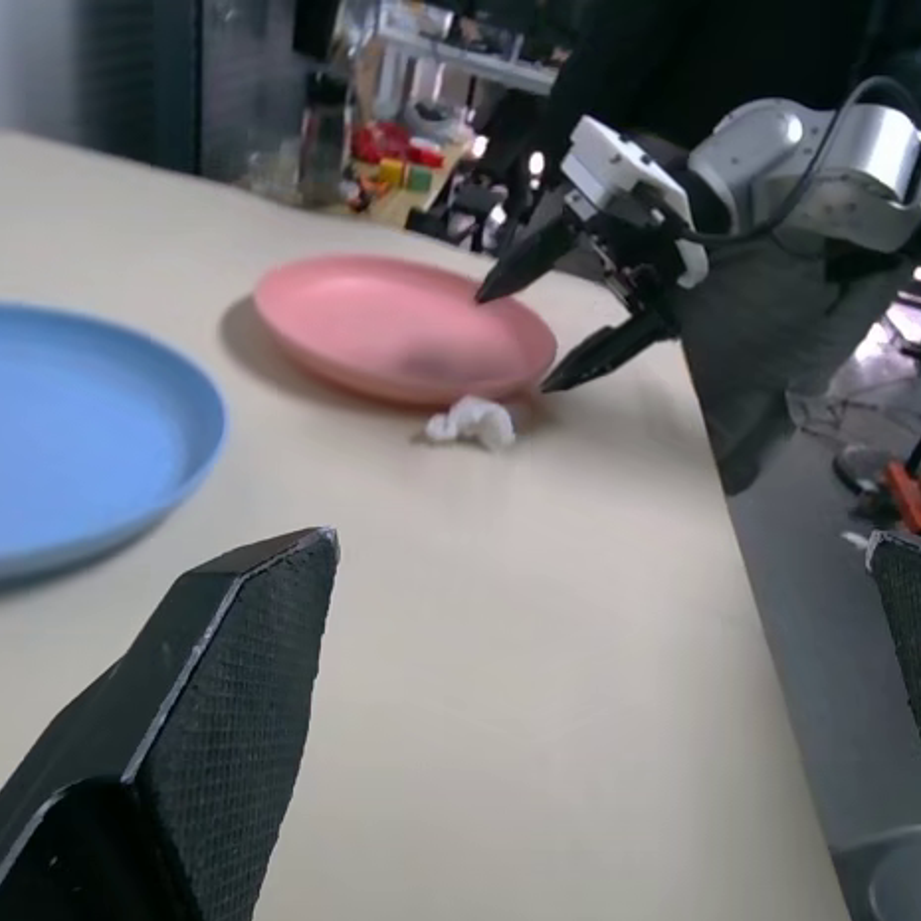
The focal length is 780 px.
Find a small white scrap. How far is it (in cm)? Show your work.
Location: (480, 420)
Opposite edges: (432, 416), (513, 427)
Apparent size = sqrt((513 - 432)^2 + (427 - 416)^2) = 82 px
True size: about 4.5 cm
Depth = focal length * true size / apparent size = 780 * 4.5 / 82 = 42.8 cm
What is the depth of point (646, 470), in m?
0.453
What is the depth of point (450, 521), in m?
0.365
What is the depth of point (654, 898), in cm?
23.7
